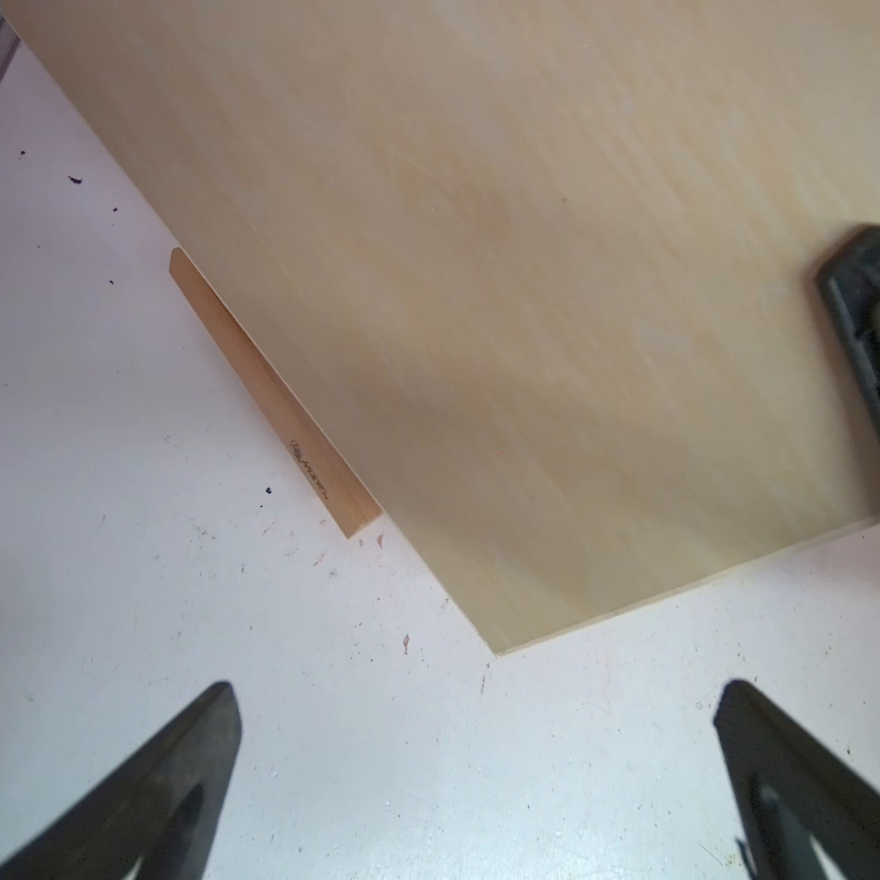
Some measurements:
the large pale wooden board located at column 510, row 215 offset left or right of the jaws = Right 0.9 cm
the large pale wooden board located at column 510, row 215 approach depth from the jaw tips = 8.4 cm
required vertical gripper shift to the large pale wooden board located at column 510, row 215, wrist frame = Up 7.7 cm
